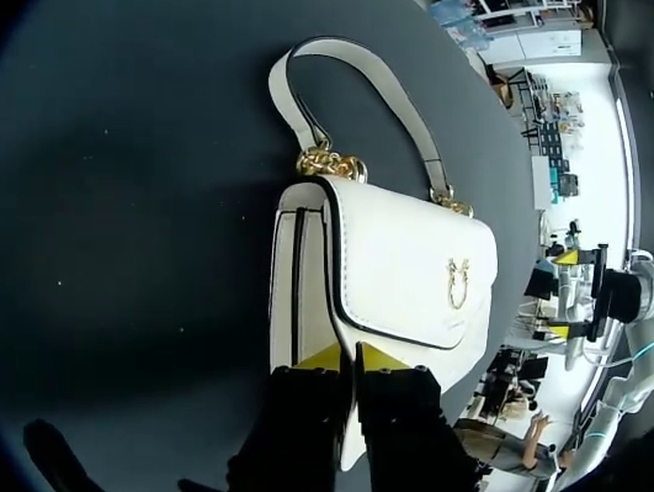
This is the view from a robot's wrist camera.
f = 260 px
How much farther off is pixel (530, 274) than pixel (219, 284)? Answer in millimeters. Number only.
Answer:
846
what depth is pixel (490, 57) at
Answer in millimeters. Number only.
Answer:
2909
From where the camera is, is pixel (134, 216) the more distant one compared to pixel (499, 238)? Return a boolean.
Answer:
False
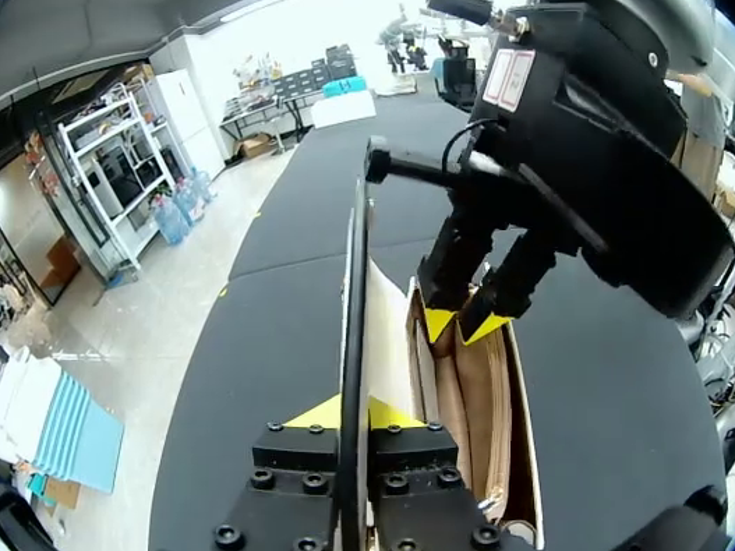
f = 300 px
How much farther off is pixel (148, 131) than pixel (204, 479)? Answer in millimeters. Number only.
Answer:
2488
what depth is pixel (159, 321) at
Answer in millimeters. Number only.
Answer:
1781
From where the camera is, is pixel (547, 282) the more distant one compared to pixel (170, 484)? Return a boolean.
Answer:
True
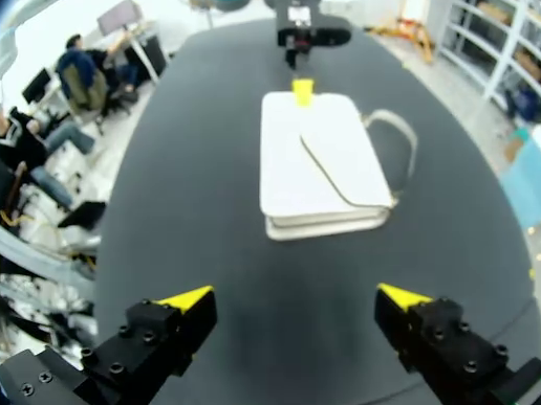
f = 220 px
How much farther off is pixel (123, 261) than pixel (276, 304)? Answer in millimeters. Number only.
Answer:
44
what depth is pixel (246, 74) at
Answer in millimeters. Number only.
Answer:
452
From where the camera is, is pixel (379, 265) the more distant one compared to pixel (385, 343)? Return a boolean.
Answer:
True
